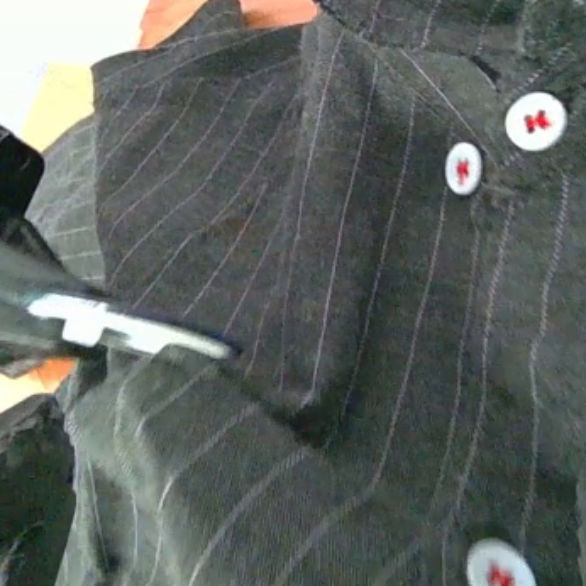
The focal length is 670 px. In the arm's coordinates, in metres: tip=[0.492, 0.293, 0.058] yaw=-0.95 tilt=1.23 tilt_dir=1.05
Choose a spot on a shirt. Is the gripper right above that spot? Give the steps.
Shirt: at (573, 358)
Going straight down, the gripper lands at: (498, 459)
Error right in the picture ≈ 0.018 m
Error up in the picture ≈ 0.014 m
Picture right, in the arm's axes = (cos(yaw), sin(yaw)) = (cos(-0.95), sin(-0.95)) = (0.582, -0.813)
Picture up, in the arm's axes = (-sin(yaw), cos(yaw)) = (0.813, 0.582)
Move = error right × picture right + error up × picture up = 0.018 × (0.582, -0.813) + 0.014 × (0.813, 0.582) = (0.022, -0.006) m
New position = tip + move = (0.492, 0.293) + (0.022, -0.006) = (0.514, 0.287) m
Distance to move = √(0.022² + (-0.006)²) = 0.023 m
Lined up (within 0.02 m)? 0.023 ≥ 0.02, so no
